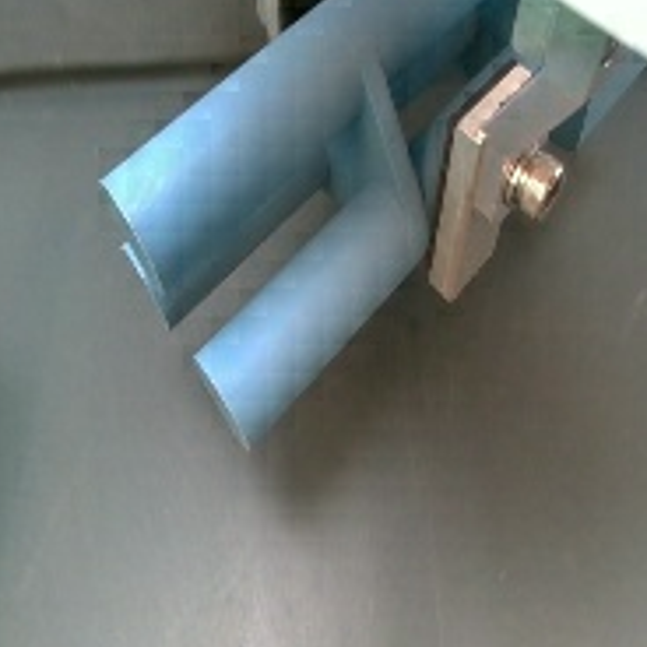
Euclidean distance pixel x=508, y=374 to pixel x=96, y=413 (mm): 128
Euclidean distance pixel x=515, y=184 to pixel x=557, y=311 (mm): 79
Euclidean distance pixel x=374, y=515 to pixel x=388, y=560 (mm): 10
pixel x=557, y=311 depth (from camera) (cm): 18
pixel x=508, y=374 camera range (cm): 17
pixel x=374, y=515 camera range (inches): 6
